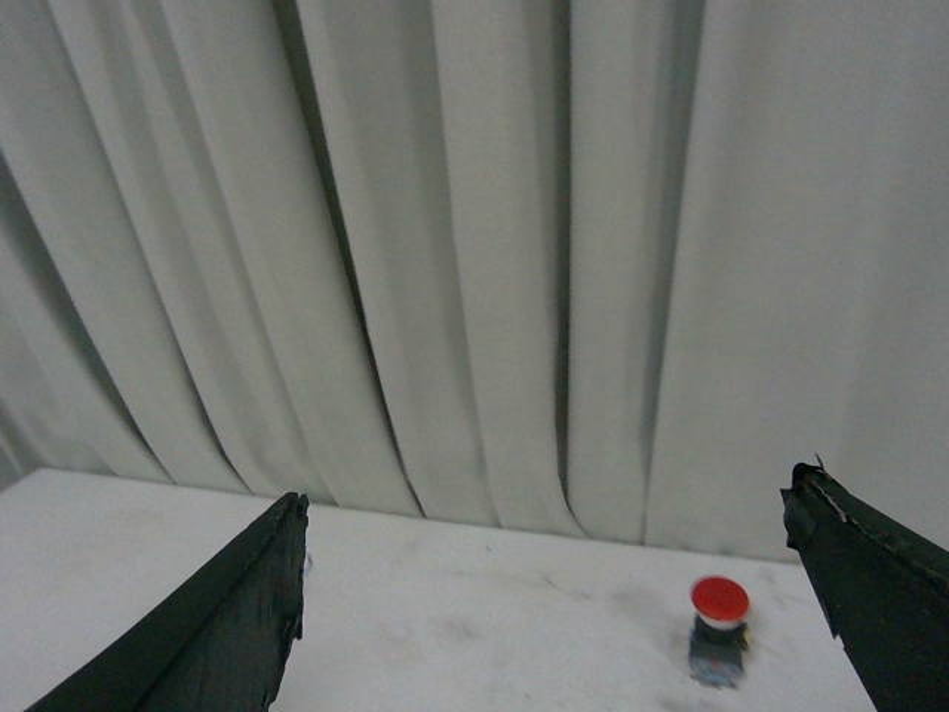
<question>Report the depth value at the red-capped button at (719,600).</question>
<answer>I'd estimate 40.6 centimetres.</answer>
<question>how far to strafe and how far to raise or lower to aim at the red-capped button at (719,600)</question>
<answer>Move 16.0 centimetres to the right and 27.5 centimetres down to align with the red-capped button at (719,600).</answer>
